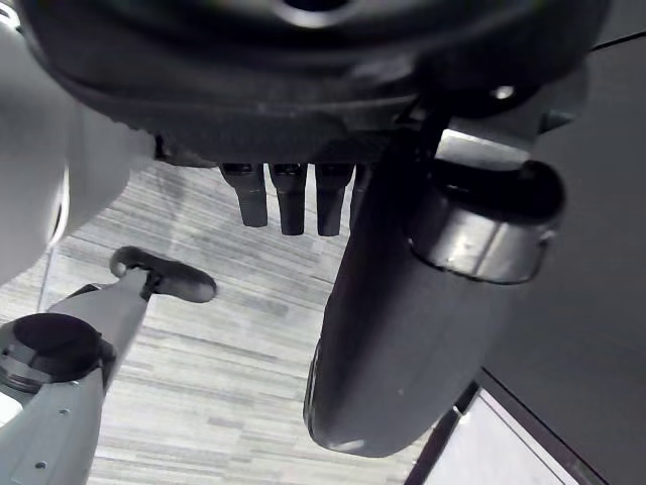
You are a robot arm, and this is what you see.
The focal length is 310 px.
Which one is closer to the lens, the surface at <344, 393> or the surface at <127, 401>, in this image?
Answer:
the surface at <344, 393>
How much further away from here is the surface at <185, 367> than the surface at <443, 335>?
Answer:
0.624 m
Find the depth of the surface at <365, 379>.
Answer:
0.070 m
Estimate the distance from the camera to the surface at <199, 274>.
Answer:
0.616 m
